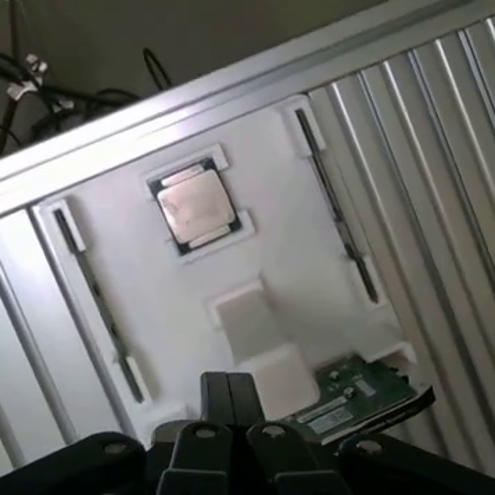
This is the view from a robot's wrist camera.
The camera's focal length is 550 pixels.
To fit around the square processor chip, the fingers should spread forty-three millimetres.
